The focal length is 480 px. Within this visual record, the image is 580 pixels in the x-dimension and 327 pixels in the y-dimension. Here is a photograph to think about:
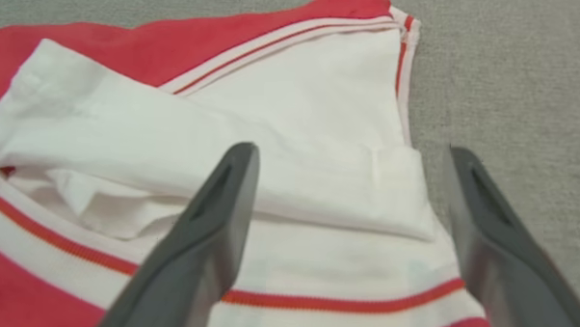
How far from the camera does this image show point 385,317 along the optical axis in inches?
5.01

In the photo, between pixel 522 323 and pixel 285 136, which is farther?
pixel 285 136

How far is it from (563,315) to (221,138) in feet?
0.371

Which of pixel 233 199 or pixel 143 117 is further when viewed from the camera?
pixel 143 117

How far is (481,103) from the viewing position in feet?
0.600

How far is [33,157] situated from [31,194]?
0.55 inches

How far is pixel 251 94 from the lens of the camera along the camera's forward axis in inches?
7.09

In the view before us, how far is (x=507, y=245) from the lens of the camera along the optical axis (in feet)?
0.253

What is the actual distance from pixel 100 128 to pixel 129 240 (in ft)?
0.118

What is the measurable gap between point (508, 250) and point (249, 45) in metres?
0.146

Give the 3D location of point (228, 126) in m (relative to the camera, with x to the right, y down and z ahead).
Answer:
(-0.020, -0.012, 0.159)

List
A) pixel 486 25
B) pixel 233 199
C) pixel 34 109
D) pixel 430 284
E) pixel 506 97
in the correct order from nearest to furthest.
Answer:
pixel 233 199
pixel 430 284
pixel 34 109
pixel 506 97
pixel 486 25

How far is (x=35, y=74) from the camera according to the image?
0.512 feet

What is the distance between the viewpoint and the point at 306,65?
18.4 centimetres

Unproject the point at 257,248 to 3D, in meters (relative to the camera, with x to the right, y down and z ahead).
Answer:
(-0.009, 0.024, 0.142)

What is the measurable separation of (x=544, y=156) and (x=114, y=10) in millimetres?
226

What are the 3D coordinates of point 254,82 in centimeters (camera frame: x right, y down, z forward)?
(-1.3, -3.1, 18.4)

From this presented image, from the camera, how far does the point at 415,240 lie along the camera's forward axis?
0.457 ft

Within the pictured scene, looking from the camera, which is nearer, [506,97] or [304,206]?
[304,206]

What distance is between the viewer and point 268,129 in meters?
0.163

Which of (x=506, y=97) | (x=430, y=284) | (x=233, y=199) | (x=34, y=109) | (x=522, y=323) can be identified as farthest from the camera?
(x=506, y=97)

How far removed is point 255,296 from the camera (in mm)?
135

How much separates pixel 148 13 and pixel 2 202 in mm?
133
